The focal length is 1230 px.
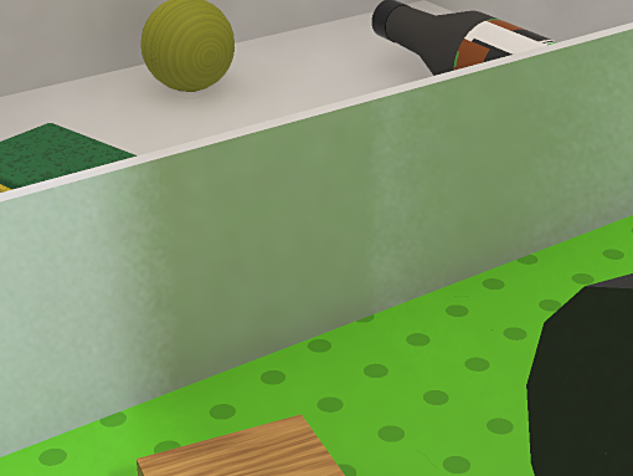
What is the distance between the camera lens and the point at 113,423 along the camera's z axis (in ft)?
1.832

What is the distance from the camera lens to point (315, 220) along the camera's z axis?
590mm

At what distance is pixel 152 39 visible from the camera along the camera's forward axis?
87.2 centimetres

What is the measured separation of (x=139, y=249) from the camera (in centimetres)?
53.7

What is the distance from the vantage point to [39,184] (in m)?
0.503

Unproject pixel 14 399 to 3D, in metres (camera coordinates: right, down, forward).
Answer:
(-0.131, 0.070, 0.530)

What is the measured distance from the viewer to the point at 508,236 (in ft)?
2.220

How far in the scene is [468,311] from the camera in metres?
0.641

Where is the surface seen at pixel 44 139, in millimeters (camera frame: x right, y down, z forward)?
(-161, -58, 731)

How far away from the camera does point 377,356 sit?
60.4cm

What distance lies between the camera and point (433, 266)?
651 mm

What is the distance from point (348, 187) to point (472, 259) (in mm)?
107

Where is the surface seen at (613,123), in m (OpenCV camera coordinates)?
(0.168, -0.064, 0.691)

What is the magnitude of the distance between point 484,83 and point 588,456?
0.385 m
